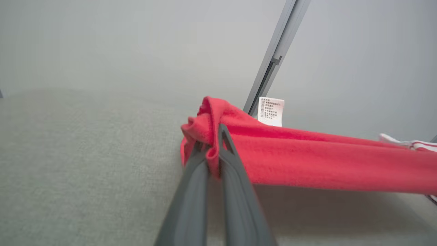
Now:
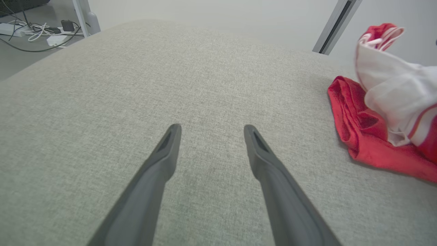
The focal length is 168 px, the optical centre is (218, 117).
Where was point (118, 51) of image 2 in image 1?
out of view
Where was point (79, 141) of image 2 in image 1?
out of view
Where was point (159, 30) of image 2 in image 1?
[43, 119]
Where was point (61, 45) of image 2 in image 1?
out of view
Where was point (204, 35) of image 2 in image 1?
[109, 121]
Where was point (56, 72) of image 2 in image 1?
out of view
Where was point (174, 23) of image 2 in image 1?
[75, 100]
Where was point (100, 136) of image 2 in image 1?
out of view
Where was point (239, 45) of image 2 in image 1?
[151, 137]
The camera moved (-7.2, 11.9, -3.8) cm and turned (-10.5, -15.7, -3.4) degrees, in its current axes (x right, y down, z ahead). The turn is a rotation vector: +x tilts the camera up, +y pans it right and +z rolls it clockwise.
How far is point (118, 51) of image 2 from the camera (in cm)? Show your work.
Match in image 1: out of view, so can't triangulate
Depth by eye: about 25.6 cm
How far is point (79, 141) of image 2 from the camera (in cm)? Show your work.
Match in image 1: out of view, so can't triangulate
Depth by eye: about 14.3 cm
